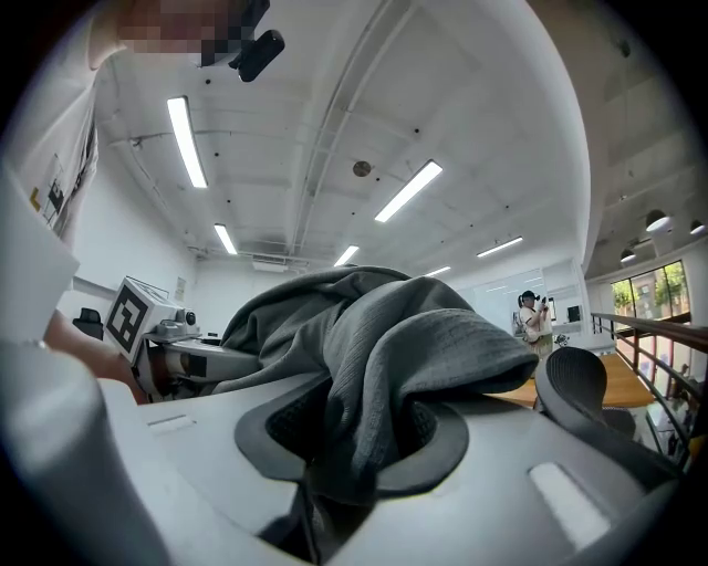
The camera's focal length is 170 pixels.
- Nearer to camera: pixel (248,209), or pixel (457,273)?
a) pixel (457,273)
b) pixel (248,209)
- b) pixel (248,209)
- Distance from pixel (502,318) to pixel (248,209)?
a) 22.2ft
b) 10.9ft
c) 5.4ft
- a) 22.2ft
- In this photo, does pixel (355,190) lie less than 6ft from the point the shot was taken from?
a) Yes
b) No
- b) No
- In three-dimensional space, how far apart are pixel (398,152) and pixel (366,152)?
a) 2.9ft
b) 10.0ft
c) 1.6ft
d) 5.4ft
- c) 1.6ft
